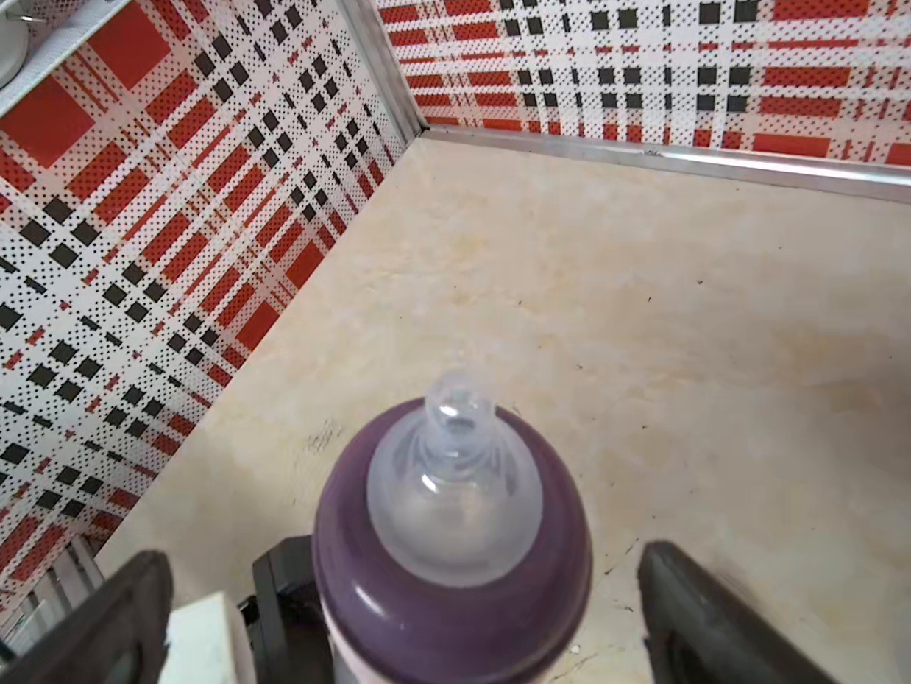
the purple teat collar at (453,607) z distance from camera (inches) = 4
